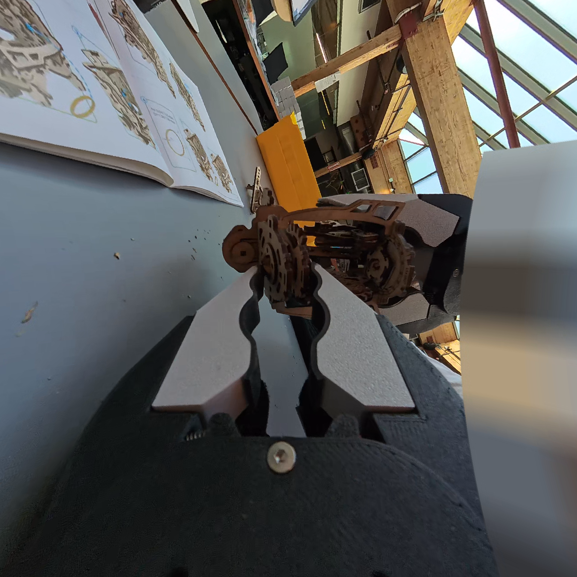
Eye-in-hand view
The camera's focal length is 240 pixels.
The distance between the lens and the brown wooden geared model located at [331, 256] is 15.8 cm.
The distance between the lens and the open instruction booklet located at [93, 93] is 10.5 cm.
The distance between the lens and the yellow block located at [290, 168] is 56.7 cm.
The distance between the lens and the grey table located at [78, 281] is 8.8 cm.
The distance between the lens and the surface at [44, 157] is 9.0 cm.
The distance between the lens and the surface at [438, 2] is 337.4 cm.
